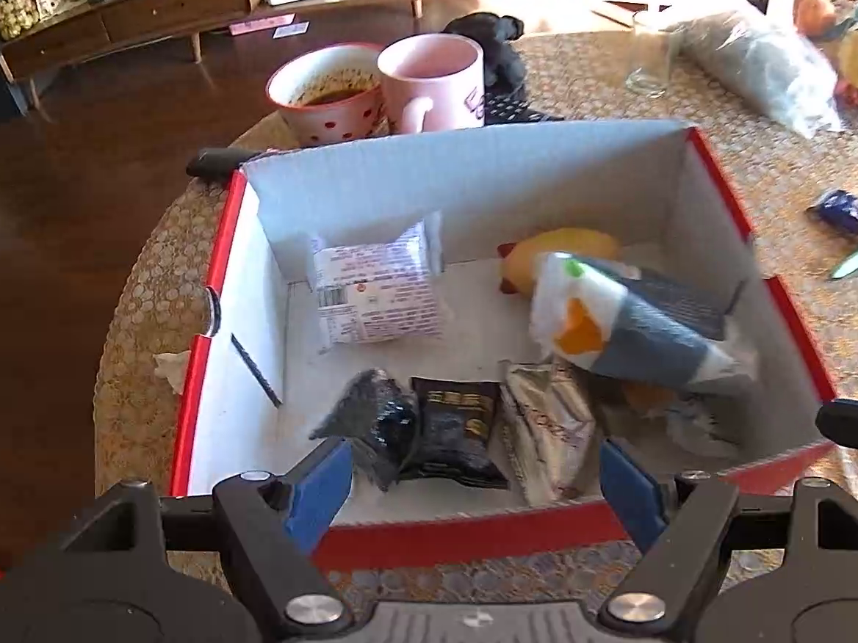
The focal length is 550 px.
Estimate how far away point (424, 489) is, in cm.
28.7
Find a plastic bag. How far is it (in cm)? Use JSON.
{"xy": [770, 67], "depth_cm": 46.0}
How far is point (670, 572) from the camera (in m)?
0.064
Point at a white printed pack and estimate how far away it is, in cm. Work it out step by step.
Position in the image: (370, 298)
Endpoints: (315, 293), (432, 277)
Size in the image = √((432 − 315)² + (293 − 277)²) = 118 px
Real size ≈ 7.0 cm
Distance from the camera = focal length × real size ÷ size in the image = 550 × 7.0 ÷ 118 = 32.6 cm
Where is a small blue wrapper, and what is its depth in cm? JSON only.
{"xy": [841, 209], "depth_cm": 39.5}
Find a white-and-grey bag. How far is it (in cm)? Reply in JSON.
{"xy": [629, 326], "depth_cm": 23.9}
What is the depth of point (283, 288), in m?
0.362
